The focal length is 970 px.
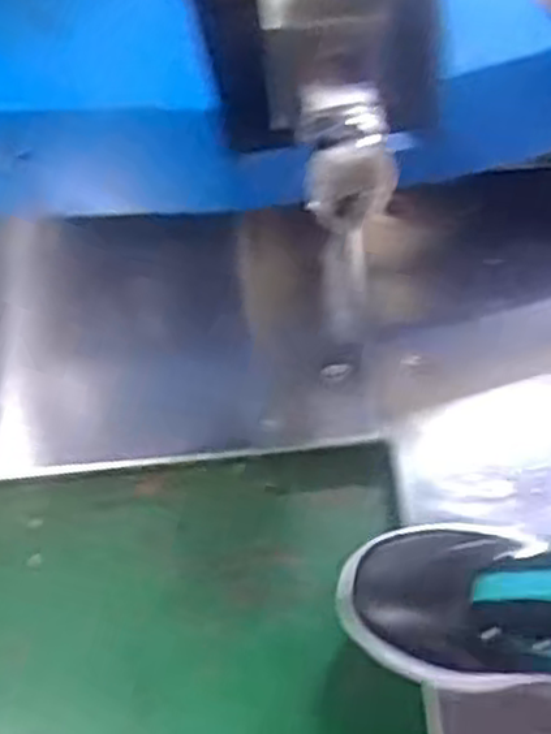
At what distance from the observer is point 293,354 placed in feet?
2.457

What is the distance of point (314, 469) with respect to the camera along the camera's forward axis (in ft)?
2.327

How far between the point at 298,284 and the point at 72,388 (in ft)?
0.627

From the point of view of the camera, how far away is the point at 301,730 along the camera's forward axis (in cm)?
65.9

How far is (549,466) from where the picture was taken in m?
0.673

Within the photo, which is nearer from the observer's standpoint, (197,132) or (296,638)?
(197,132)

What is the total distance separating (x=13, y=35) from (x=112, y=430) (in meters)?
0.285

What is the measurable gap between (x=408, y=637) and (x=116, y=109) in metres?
0.365

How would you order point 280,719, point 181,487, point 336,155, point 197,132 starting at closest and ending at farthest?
point 336,155, point 197,132, point 280,719, point 181,487

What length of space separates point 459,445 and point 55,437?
292 millimetres

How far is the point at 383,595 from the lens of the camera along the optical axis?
2.009ft

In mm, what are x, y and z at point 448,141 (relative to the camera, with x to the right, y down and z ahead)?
(115, -151, 636)

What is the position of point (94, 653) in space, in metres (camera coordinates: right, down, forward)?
(-0.122, 0.195, 0.682)

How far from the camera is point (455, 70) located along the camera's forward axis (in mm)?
575

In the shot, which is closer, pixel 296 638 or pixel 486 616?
pixel 486 616

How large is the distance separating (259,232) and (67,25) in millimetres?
217

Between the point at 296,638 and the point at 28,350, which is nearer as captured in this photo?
the point at 296,638

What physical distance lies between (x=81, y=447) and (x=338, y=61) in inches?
12.97

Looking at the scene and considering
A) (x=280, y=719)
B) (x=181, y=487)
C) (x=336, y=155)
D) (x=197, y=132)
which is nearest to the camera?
(x=336, y=155)

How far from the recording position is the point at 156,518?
0.717m

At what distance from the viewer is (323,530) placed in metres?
0.699

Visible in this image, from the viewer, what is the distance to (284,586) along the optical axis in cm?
69.0

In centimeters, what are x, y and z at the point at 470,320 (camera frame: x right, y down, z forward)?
(17.5, -4.1, 86.1)
